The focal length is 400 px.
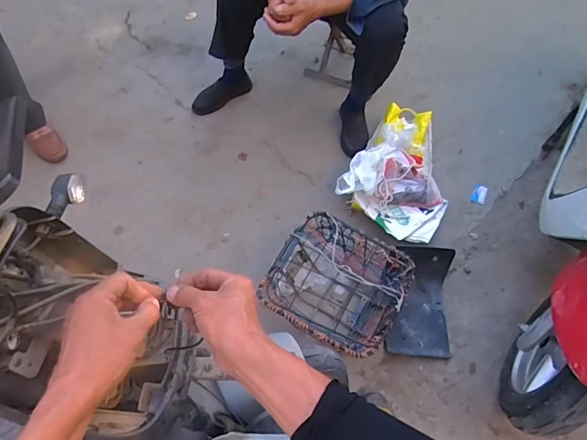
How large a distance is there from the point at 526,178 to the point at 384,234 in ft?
1.757

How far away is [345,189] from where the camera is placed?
1172 millimetres

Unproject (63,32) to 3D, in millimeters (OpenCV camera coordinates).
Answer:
(-926, -754, 1599)

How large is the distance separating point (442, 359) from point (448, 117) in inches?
31.94

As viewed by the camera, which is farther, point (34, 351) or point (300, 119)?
point (300, 119)

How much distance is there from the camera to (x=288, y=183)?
4.141 feet

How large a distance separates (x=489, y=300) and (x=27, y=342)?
1110 mm

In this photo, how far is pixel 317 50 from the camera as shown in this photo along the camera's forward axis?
1.507 metres

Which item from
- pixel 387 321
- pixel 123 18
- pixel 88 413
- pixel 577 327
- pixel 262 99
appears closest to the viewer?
pixel 88 413

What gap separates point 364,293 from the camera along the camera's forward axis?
110.9cm

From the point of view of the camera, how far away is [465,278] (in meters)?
1.174

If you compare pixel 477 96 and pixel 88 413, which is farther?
pixel 477 96

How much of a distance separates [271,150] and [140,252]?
20.10 inches

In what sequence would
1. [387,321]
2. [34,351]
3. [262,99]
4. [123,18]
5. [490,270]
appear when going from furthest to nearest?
[123,18] > [262,99] > [490,270] > [387,321] > [34,351]

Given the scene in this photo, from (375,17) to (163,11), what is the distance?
1.055 metres

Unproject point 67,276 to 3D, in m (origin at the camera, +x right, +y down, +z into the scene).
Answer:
(-0.264, 0.066, 0.466)

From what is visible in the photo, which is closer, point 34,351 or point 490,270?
point 34,351

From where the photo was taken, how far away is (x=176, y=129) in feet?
4.451

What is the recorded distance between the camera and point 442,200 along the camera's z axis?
3.904 ft

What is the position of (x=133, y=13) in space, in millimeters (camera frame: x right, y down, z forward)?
(-662, -854, 1649)

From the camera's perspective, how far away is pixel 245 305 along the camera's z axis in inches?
16.64

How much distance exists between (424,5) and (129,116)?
1.162 metres

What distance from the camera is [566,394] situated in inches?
29.59
